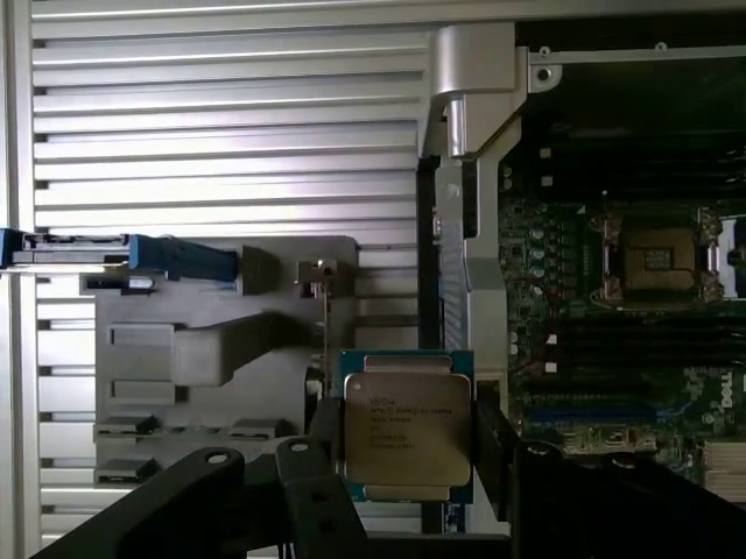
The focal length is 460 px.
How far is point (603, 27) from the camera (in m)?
0.20
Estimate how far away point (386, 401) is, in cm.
13.9
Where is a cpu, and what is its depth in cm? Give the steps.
Position in the image: (407, 425)
Endpoints: (407, 352), (407, 500)
Size in pixels = 500 - 352 = 148 px
Physical size ≈ 4.4 cm
Distance from the camera = focal length × physical size / size in pixels = 460 × 4.4 / 148 = 13.7 cm
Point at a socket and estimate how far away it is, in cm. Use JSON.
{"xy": [660, 259], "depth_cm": 34.0}
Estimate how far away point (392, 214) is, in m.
0.37
